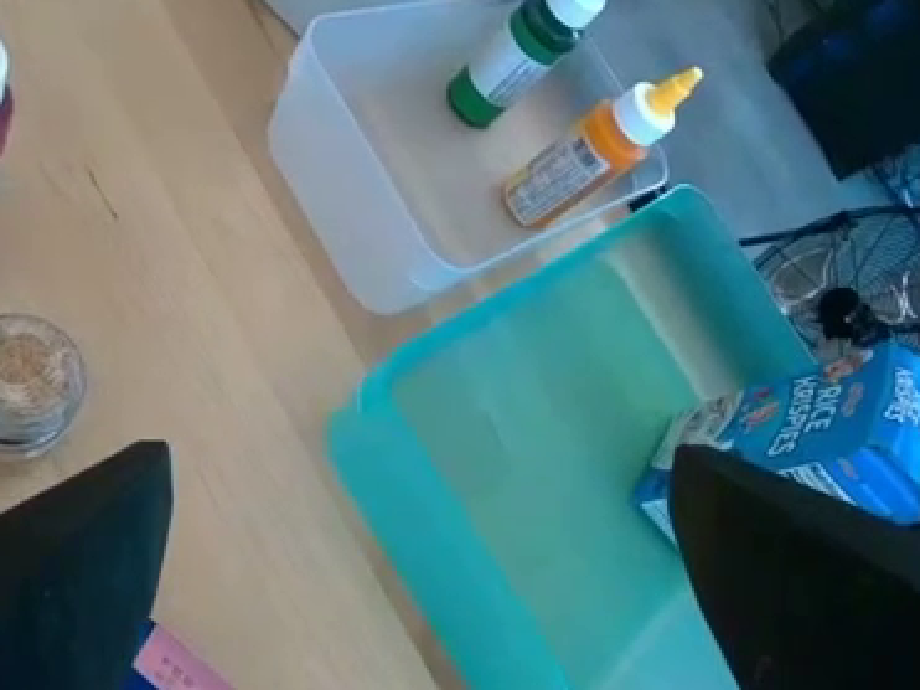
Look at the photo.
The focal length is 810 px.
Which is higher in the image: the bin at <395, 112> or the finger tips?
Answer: In the image, the bin at <395, 112> appears higher than the finger tips.
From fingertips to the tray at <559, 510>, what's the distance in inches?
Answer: About 11.9 in straight-line.
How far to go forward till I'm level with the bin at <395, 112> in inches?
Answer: 14.0 in in the pointing direction.
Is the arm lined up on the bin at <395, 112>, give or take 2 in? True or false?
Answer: True.
